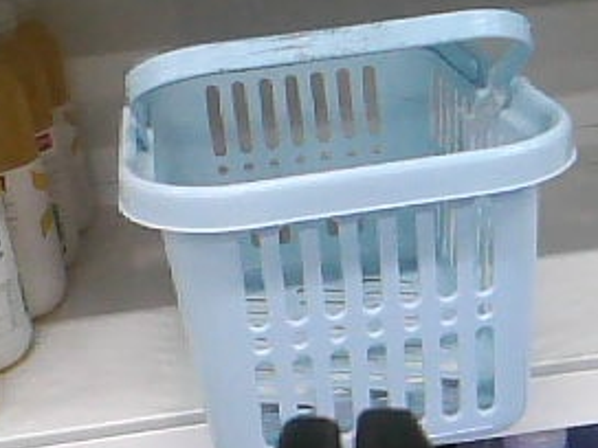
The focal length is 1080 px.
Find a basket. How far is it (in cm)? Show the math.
Position in the image: (348, 264)
Endpoints: (170, 266), (537, 214)
Size in the image = sqrt((537 - 170)^2 + (266 - 214)^2) = 371 px
Actual size: about 15.9 cm
Distance = focal length * actual size / size in the image = 1080 * 15.9 / 371 = 46.3 cm
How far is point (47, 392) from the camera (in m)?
0.59
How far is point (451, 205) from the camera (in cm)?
45.0
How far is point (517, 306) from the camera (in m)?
0.49
